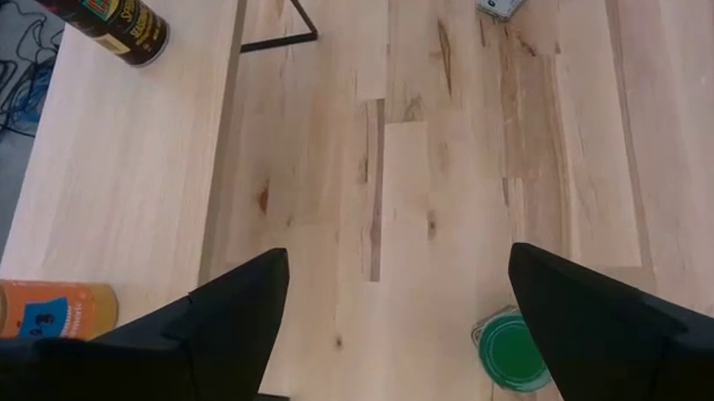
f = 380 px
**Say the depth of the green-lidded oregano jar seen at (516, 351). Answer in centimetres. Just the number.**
22.0

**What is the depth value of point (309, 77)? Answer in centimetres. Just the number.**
45.1

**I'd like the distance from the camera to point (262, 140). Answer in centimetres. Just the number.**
44.8

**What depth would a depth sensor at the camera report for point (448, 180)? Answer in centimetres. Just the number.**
37.0

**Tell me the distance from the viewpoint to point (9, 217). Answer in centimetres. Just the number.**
161.0

